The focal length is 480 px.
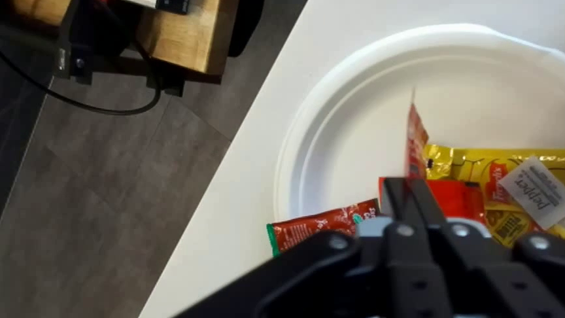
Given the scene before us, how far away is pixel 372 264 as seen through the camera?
12.1 cm

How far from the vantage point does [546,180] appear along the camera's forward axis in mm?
259

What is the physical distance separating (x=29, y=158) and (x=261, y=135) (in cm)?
176.0

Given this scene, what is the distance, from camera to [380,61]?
0.932 ft

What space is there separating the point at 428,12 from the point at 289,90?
0.106 metres

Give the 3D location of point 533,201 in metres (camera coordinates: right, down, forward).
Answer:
(0.143, 0.024, 0.264)

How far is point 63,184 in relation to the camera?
178.2 cm

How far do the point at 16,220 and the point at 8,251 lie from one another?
146 millimetres

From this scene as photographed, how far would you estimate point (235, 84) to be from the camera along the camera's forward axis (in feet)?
4.520

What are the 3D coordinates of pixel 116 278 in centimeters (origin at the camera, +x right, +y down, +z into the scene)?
(-57.1, 41.2, 170.3)

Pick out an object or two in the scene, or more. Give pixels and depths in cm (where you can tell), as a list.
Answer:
- plate [346,110]: 30.8 cm
- white pepper packet [539,192]: 26.2 cm
- sachet [414,146]

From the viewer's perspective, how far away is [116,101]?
1606 mm

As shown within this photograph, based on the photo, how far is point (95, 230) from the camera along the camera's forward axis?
1.728 meters

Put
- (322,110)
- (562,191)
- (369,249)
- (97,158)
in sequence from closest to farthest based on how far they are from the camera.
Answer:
(369,249), (562,191), (322,110), (97,158)

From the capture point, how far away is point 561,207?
10.17 inches

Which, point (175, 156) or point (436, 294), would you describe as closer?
point (436, 294)

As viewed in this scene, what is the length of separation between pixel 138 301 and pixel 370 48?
5.164 feet

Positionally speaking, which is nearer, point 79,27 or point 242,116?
point 79,27
